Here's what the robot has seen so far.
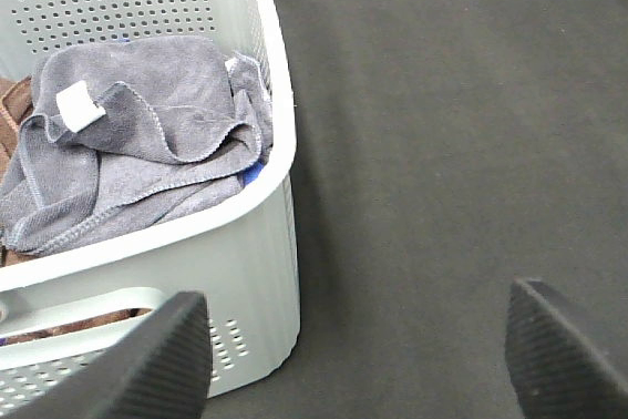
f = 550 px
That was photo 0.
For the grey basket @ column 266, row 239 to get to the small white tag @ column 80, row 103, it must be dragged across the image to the left.
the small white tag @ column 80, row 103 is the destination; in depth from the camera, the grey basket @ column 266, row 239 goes farther
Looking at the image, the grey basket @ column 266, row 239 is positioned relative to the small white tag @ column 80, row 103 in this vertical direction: down.
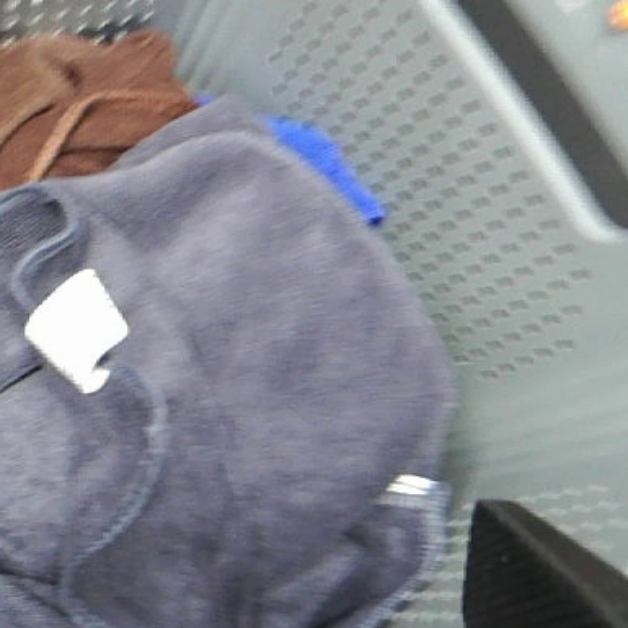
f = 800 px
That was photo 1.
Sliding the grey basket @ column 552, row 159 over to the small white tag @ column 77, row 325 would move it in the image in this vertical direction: down.
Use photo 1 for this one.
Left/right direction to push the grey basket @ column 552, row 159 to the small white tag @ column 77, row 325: left.
